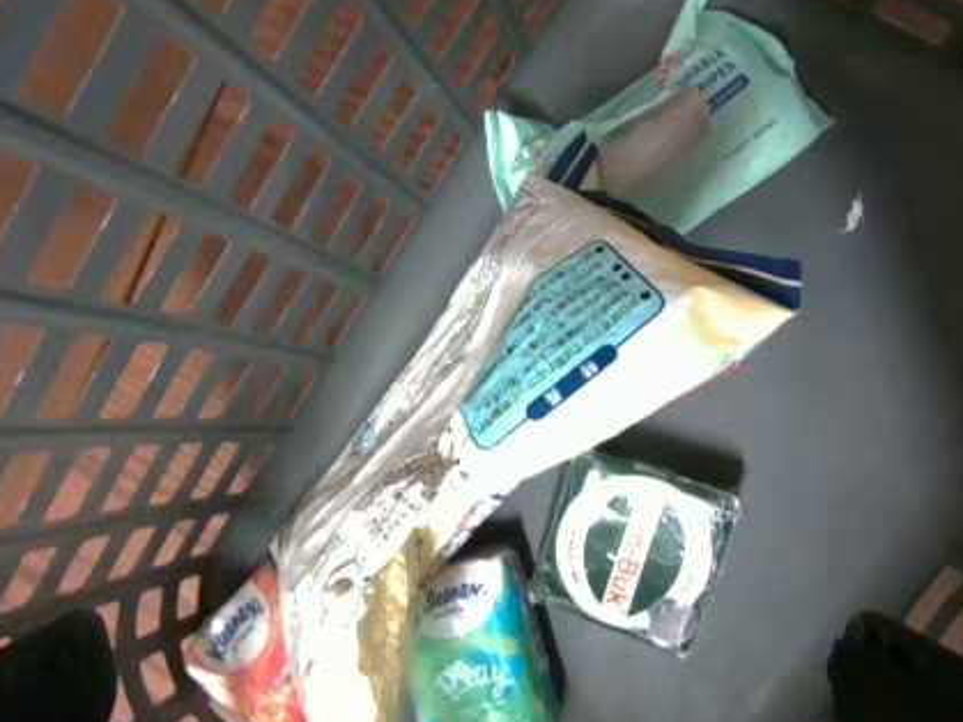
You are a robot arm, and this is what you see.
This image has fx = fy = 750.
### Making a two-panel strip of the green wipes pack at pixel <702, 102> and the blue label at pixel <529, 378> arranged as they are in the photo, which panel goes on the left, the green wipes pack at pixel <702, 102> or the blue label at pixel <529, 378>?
the blue label

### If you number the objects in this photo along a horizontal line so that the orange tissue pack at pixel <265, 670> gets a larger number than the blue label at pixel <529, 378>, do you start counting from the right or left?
right

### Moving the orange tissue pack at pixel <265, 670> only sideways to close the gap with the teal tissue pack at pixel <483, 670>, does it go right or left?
right

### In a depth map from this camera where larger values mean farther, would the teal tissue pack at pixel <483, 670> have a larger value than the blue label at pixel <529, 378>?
yes

